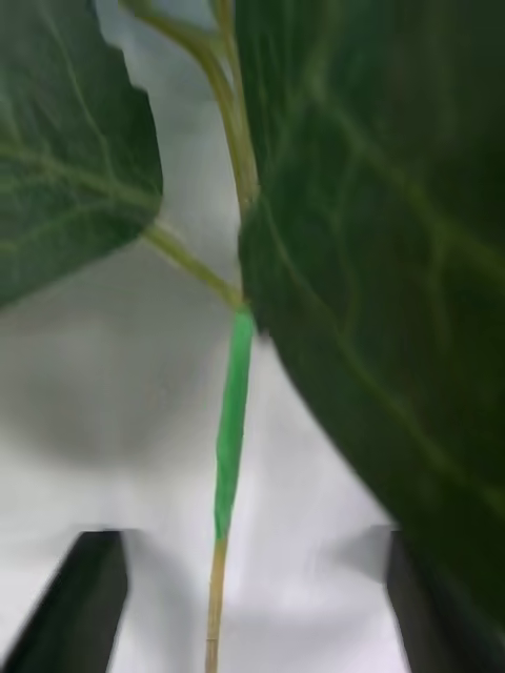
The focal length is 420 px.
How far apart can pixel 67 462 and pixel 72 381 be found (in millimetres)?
20

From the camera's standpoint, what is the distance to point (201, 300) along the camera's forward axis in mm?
87

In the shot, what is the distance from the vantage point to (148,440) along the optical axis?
95 millimetres

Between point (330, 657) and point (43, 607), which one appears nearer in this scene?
point (43, 607)

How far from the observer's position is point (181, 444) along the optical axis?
0.311ft

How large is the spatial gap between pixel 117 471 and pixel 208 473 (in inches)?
0.85

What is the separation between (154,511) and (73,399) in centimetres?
3.3

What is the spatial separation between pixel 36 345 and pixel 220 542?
6.2cm

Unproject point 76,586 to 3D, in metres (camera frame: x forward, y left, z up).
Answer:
(0.085, 0.035, -0.051)

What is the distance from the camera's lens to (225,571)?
10.0cm

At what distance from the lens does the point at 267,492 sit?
96 millimetres

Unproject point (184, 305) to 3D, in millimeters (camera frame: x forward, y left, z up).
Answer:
(87, 13, 7)

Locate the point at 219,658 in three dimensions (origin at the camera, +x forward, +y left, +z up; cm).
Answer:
(10.5, 0.7, -8.2)

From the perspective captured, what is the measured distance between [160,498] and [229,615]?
0.04 m

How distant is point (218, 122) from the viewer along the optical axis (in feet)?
0.29

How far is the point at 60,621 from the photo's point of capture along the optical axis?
0.251ft

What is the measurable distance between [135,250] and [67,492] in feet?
0.20

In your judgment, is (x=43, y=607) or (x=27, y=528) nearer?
(x=43, y=607)

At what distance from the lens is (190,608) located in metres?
0.10

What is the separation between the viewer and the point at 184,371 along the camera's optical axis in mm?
90
